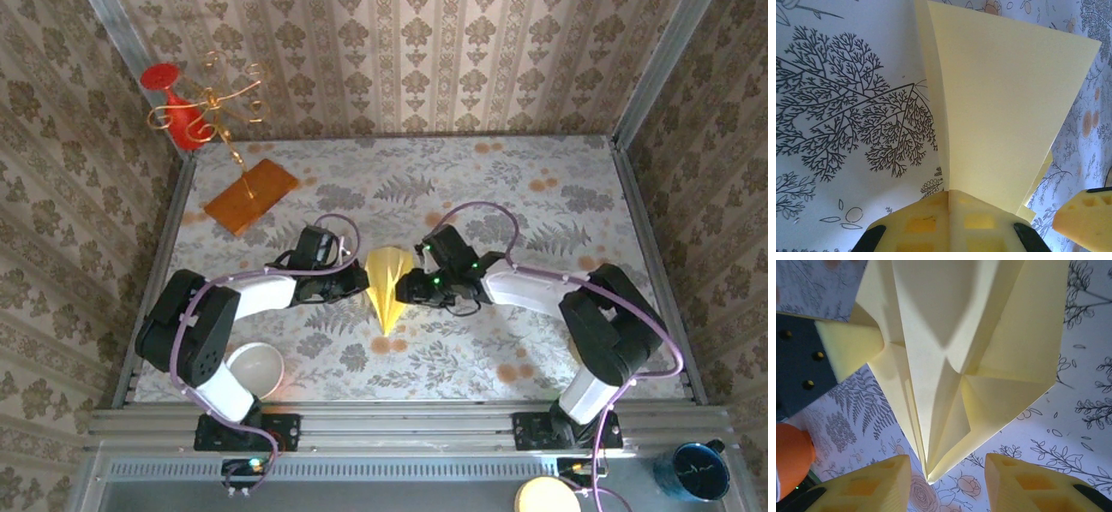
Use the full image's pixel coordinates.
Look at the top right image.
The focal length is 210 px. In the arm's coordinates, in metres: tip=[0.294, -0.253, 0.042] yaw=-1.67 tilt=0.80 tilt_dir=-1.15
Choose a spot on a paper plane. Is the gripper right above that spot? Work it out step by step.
Paper plane: pixel (1002, 105)
Where the gripper would land: (918, 185)
Gap right in the image: about 0.046 m
Gap up in the image: about 0.044 m
Image right, in the arm's axes = (cos(yaw), sin(yaw)) = (cos(-1.67), sin(-1.67)) = (-0.099, -0.995)
Image up, in the arm's axes = (-sin(yaw), cos(yaw)) = (0.995, -0.099)
Move = gap right * image right + gap up * image up = 0.046 * (-0.099, -0.995) + 0.044 * (0.995, -0.099) = (0.039, -0.050) m
Goal = tip + move = (0.294, -0.253) + (0.039, -0.050) = (0.333, -0.303) m
Length of the move = sqrt(0.039^2 + (-0.050)^2) = 0.063 m
Lined up (within 0.02 m)? 0.063 >= 0.02, so no
